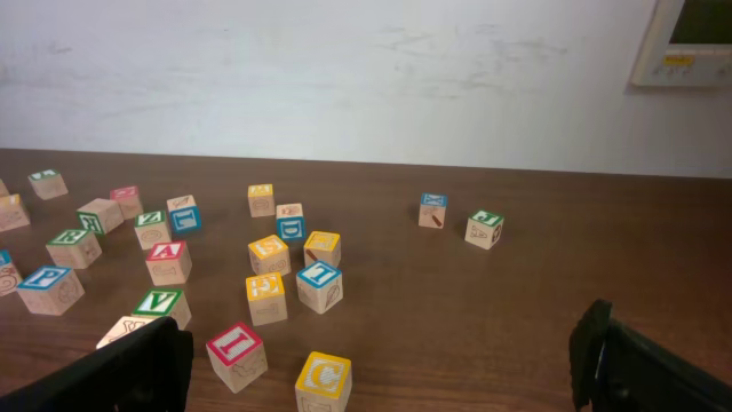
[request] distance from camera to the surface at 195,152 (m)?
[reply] Approximately 0.649 meters.
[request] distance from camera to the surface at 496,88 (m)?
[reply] Approximately 0.551 meters.
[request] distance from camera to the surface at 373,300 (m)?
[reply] Approximately 0.346 meters.
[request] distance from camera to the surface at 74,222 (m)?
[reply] Approximately 0.460 meters.
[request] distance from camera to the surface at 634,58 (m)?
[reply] Approximately 0.513 meters.
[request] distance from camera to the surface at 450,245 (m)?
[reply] Approximately 0.423 meters.
